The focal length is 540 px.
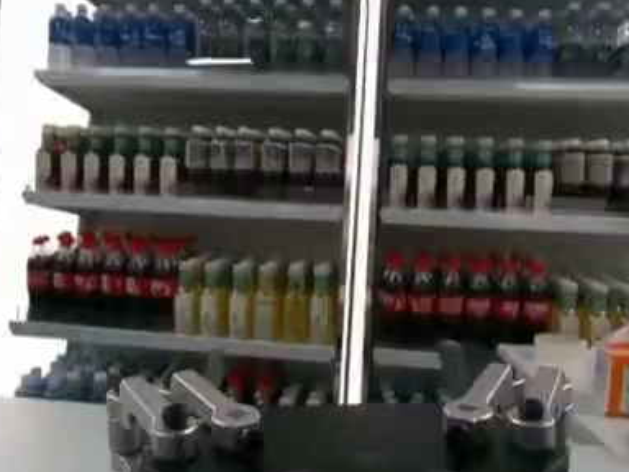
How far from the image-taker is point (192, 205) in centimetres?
143.8

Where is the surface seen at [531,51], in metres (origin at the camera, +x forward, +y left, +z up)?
(1.417, -0.571, 0.484)

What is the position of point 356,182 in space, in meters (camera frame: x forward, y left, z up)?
(1.259, -0.097, 0.123)

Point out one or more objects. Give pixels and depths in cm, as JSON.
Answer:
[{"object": "drink shelves", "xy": [366, 194], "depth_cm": 126.3}]

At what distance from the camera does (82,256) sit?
149.1cm

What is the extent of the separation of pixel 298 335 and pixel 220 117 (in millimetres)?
750

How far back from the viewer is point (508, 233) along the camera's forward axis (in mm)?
1647

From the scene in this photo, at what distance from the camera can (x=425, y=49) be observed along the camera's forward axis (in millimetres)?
1444

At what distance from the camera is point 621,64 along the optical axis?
1398 mm

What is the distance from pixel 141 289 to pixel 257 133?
523mm

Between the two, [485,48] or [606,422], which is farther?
[485,48]

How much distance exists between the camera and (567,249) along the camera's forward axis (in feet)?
5.448

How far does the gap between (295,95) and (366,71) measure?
288 millimetres

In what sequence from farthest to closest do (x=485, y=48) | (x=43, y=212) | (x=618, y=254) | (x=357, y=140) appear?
(x=43, y=212) > (x=618, y=254) > (x=485, y=48) > (x=357, y=140)

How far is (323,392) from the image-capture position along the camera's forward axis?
1.477 meters

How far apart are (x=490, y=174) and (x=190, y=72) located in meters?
0.837

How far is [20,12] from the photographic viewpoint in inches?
87.07

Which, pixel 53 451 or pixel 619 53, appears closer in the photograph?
pixel 53 451
